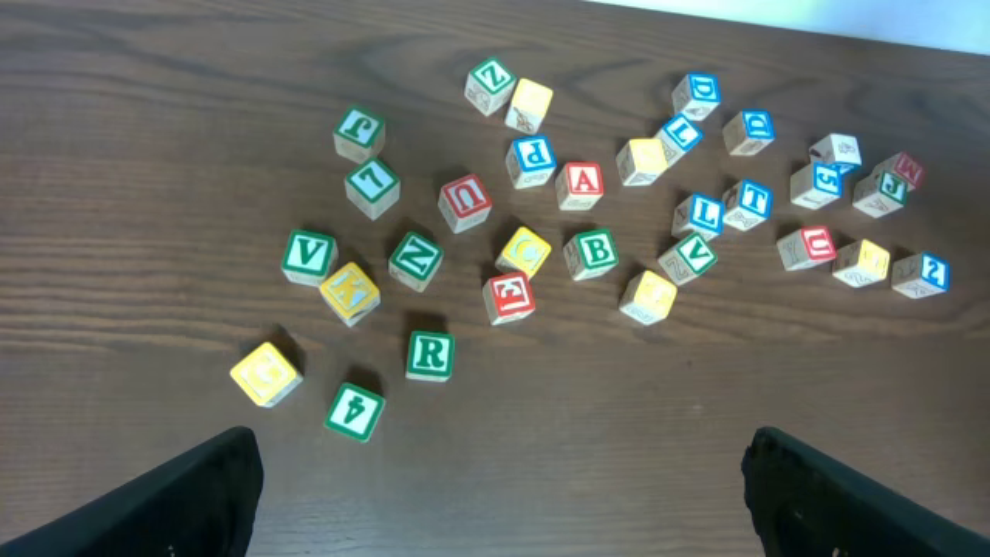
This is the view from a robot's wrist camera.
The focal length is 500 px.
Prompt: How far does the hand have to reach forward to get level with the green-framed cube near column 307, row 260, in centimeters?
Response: That'd be 24.4 cm.

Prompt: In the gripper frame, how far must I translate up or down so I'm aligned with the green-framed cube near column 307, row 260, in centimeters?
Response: Shift 6.8 cm down.

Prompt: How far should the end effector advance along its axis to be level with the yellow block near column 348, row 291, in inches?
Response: 9.2 in more.

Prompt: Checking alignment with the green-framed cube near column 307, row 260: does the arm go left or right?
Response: That's left.

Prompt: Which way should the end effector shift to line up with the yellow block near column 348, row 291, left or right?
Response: I'd say left.

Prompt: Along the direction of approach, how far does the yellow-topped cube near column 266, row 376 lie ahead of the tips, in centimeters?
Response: Close to 18.8 cm.

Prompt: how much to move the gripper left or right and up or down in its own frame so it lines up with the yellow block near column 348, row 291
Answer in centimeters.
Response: The gripper should go 10.2 cm left and 8.7 cm down.

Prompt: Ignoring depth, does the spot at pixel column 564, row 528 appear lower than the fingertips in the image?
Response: Yes.

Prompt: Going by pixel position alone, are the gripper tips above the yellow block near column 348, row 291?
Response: No.

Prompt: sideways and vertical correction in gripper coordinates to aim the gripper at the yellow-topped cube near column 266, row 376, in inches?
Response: You'd move 5.8 in left and 4.9 in down.

